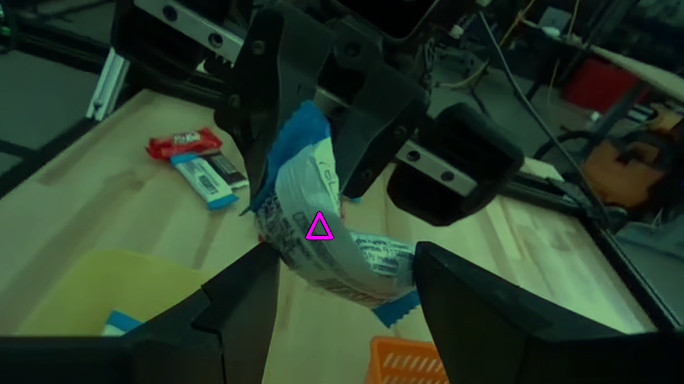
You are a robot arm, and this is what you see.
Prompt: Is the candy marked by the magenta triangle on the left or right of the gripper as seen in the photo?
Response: Should be left.

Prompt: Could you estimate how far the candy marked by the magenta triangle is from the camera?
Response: Depth: 9.2 centimeters.

